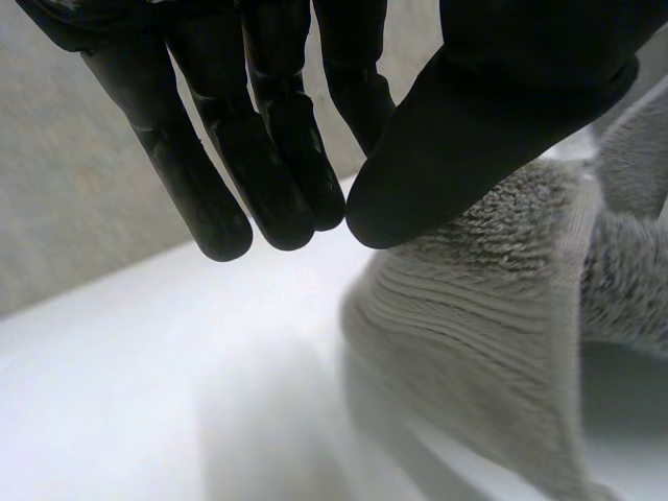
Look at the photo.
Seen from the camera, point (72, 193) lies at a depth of 61.7 cm.
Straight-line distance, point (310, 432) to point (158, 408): 14.5 cm.
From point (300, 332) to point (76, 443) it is 19.5 cm.
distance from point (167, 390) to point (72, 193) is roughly 42.7 cm
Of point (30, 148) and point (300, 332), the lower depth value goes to point (300, 332).
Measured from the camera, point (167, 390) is 34.6 cm away.
